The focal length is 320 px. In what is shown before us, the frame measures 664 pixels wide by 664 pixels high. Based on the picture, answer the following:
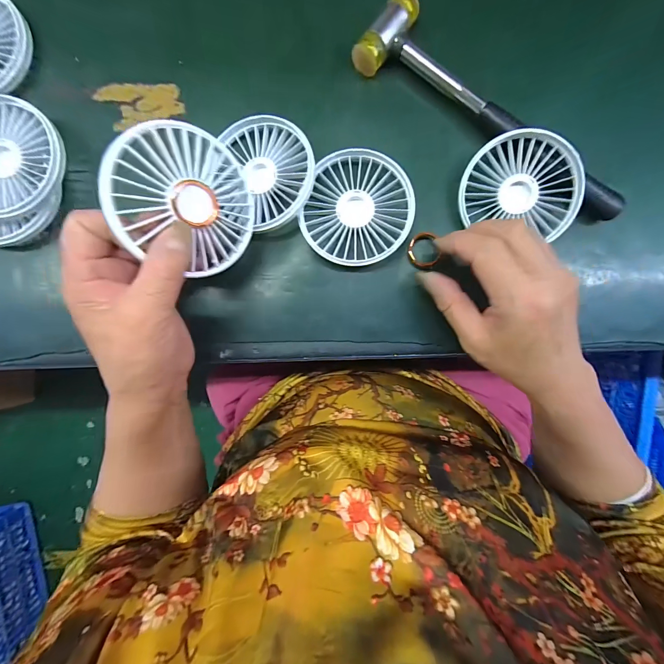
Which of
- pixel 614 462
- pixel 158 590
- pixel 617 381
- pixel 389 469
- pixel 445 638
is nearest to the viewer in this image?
pixel 445 638

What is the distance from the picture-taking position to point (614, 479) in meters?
0.253

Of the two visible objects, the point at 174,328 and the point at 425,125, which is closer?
the point at 174,328

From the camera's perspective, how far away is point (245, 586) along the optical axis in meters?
0.167

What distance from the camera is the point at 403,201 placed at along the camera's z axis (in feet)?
0.814

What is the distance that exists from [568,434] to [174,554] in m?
0.275

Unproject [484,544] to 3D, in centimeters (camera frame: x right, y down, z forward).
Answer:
(8.9, 12.4, 18.9)

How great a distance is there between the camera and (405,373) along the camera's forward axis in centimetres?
36.7

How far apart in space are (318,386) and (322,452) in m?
0.119

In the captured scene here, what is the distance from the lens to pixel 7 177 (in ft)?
0.803

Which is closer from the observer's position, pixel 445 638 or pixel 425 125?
pixel 445 638

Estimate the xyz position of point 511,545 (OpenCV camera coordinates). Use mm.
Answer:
(105, 124, 190)

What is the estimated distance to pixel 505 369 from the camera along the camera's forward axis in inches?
8.46

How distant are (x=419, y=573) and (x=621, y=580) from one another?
0.122 meters

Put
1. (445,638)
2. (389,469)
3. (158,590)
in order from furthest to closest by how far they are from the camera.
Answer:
(389,469), (158,590), (445,638)

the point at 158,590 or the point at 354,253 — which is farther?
the point at 354,253

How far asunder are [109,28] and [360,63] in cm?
21.4

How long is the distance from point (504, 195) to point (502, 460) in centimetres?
20.4

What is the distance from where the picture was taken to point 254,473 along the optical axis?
0.728ft

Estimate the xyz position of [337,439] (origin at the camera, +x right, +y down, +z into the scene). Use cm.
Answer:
(0.4, 7.9, 24.0)

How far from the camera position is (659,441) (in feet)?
2.970

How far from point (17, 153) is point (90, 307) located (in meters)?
0.171

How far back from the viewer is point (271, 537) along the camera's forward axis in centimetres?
18.6
